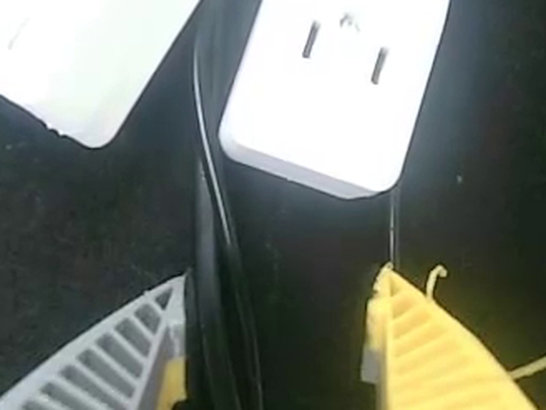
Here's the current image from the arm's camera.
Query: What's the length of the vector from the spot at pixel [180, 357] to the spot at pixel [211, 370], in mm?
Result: about 18 mm
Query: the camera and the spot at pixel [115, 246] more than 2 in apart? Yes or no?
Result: yes
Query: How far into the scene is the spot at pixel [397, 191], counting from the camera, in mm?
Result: about 147 mm
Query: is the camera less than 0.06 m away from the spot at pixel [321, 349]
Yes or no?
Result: no
